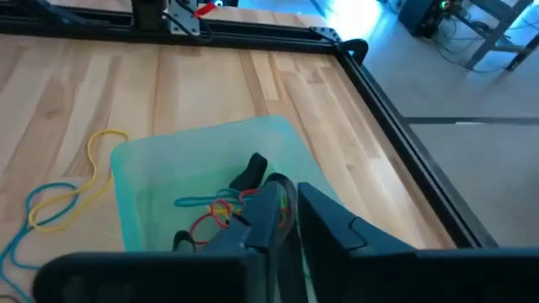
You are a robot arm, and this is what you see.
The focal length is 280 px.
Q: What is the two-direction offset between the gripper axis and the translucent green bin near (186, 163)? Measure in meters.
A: left by 0.102, down by 0.067
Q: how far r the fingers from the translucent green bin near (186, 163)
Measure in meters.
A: 0.224
